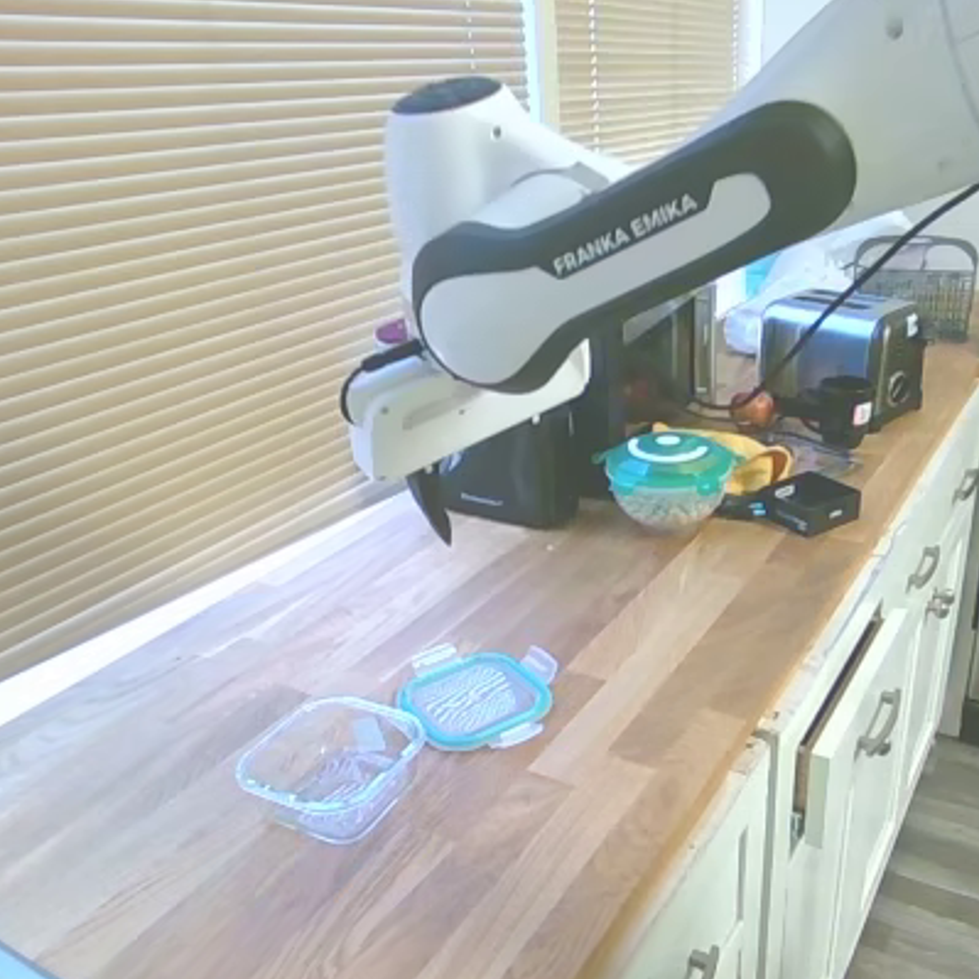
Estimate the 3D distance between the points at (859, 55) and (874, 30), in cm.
1.1
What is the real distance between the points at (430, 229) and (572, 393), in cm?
20.9
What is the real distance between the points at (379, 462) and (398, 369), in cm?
6.7
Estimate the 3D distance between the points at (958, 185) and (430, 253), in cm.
26.2
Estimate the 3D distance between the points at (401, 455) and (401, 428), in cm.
2.2
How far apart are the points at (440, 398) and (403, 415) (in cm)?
3.0
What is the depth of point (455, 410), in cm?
70.4
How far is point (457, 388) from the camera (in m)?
0.697
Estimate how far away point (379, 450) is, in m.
0.680
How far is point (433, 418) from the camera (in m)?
0.695
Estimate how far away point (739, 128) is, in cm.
41.9
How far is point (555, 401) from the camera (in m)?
0.764
